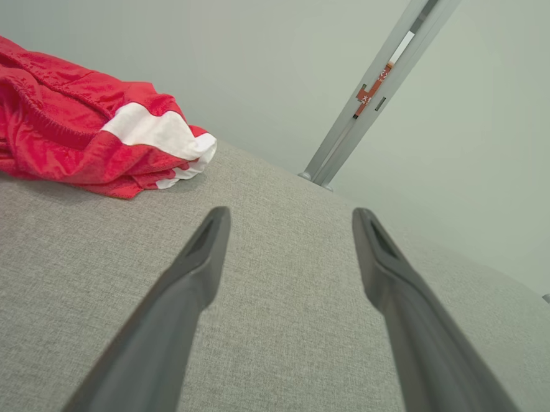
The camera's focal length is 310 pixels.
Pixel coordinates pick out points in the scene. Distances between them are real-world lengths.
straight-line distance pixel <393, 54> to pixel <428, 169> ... 308mm
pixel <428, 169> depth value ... 781mm
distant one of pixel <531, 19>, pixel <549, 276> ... pixel <549, 276>
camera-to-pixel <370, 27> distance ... 617mm
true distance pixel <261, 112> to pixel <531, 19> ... 597mm
